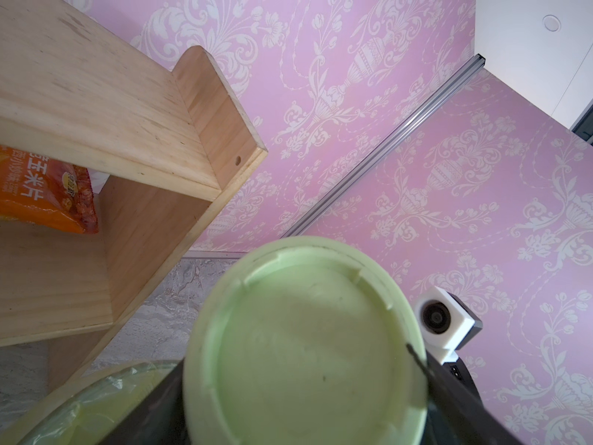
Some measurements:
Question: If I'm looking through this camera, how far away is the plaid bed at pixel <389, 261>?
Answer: plaid bed not visible

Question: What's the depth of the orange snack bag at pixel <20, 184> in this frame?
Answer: about 0.28 m

